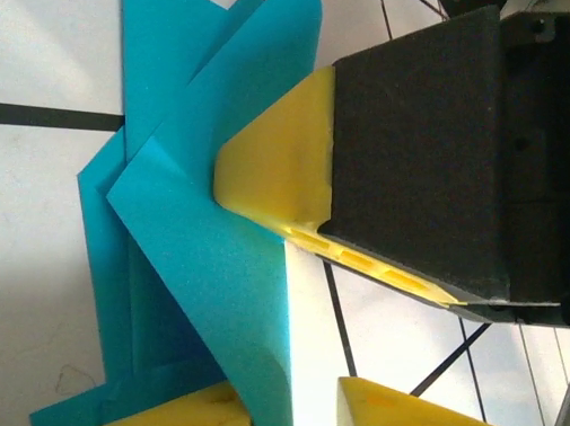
**which is deeper the spot at pixel (226, 197) or the spot at pixel (435, 364)**
The spot at pixel (435, 364) is further away.

**Find the distance between the spot at pixel (260, 49) and the camera.**
About 13.6 cm from the camera.

**Tell me the distance from the viewpoint to the spot at pixel (103, 389).**
Approximately 8.2 cm.

